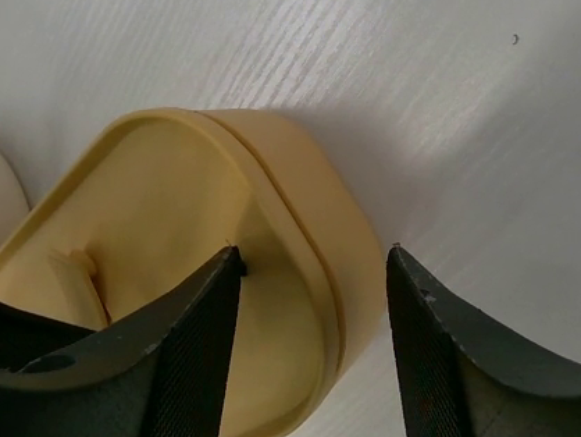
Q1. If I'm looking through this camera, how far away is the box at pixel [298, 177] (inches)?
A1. 6.0 inches

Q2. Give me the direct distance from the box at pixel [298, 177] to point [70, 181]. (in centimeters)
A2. 8.2 centimeters

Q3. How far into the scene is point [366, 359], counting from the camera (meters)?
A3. 0.196 meters

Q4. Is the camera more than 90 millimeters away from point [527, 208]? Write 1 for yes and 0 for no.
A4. 1

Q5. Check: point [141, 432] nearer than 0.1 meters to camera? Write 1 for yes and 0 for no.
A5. 1

